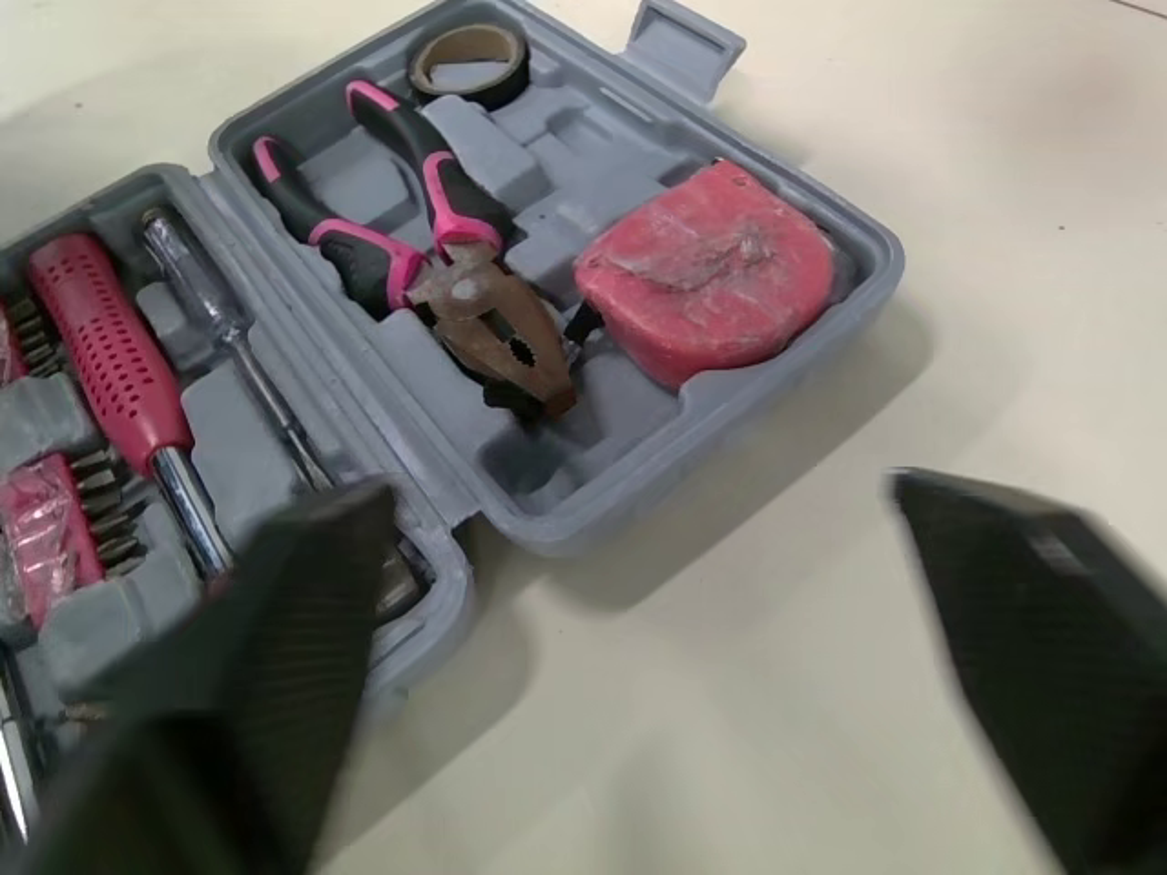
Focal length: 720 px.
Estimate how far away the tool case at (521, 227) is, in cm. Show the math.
True span: about 19.9 cm
Endpoints: (201, 476), (732, 63)
Apparent span = sqrt((732 - 201)^2 + (476 - 63)^2) = 673 px
Depth = focal length * true span / apparent span = 720 * 19.9 / 673 = 21.3 cm
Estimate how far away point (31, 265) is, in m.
0.23
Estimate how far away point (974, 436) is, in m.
0.17
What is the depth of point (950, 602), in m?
0.09
